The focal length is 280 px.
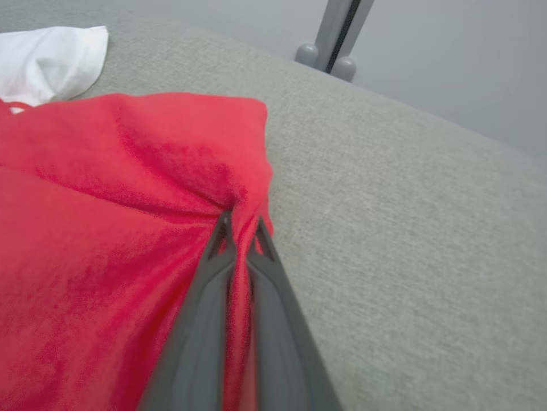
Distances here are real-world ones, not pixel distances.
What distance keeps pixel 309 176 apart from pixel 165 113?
3.40 inches

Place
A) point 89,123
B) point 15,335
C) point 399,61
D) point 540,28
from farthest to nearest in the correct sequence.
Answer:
point 399,61
point 540,28
point 89,123
point 15,335

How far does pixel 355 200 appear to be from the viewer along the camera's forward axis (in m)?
0.17

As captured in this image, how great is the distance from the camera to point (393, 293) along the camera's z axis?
0.455 ft

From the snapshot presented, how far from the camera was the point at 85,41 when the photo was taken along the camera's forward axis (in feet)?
0.60

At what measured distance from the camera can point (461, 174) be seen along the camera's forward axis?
8.00 inches

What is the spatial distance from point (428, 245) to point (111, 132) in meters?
0.17

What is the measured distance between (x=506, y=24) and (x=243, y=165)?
0.47 metres

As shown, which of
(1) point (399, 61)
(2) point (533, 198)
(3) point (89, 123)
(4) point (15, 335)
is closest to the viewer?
(4) point (15, 335)

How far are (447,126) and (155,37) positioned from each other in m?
0.26

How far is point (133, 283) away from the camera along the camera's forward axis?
0.350 feet

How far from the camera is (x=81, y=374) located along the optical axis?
8.9 cm

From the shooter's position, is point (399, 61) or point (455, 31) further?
point (399, 61)

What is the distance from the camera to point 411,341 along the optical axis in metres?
0.13

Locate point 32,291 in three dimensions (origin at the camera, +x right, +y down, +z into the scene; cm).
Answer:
(-8.9, 3.2, 9.2)

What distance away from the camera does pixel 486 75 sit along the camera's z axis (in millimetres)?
431

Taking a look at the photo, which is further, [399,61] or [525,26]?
[399,61]

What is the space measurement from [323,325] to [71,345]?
9.9 centimetres

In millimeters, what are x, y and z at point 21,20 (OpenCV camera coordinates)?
(-208, -154, 198)

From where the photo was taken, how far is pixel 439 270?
0.498 ft

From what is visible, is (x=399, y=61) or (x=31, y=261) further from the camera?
(x=399, y=61)

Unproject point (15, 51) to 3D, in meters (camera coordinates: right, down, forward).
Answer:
(-0.176, -0.106, 0.165)

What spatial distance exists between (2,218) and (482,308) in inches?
8.61
